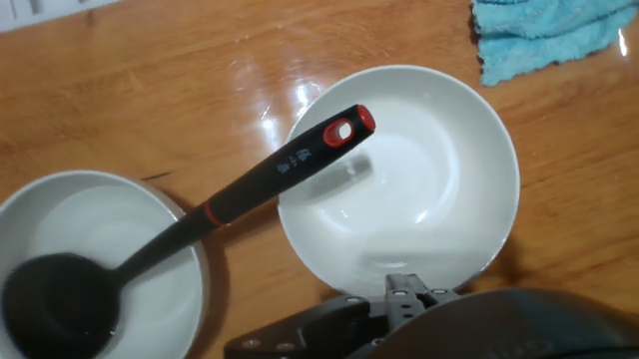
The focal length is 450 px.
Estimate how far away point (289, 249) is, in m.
0.424
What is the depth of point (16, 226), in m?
0.373
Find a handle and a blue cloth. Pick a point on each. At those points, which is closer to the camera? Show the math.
Handle: at (312, 151), depth ≈ 27.1 cm
Blue cloth: at (537, 33), depth ≈ 40.3 cm
Compare the depths: 27.1 < 40.3
Closer: handle
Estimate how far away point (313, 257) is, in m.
0.356
